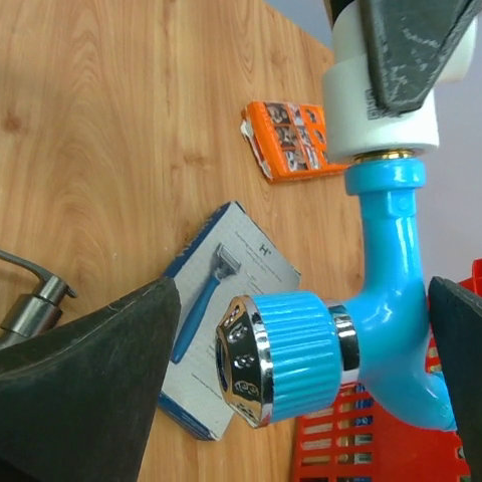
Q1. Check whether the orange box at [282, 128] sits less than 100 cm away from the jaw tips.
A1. yes

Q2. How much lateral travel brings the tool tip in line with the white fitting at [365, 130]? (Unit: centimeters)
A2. right 2.4 cm

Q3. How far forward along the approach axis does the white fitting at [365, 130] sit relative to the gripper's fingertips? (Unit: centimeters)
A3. 2.7 cm

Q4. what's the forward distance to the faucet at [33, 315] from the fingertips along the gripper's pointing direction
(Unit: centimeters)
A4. 5.6 cm

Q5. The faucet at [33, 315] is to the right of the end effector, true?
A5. no

